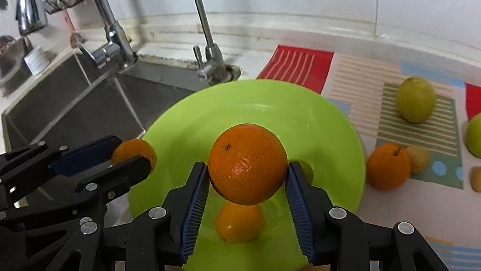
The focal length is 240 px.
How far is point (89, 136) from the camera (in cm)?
33.6
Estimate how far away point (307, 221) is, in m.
0.07
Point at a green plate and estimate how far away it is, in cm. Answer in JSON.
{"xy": [315, 133], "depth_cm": 22.3}
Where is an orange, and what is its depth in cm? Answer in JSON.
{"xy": [248, 163], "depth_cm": 10.3}
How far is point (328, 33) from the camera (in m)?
0.31
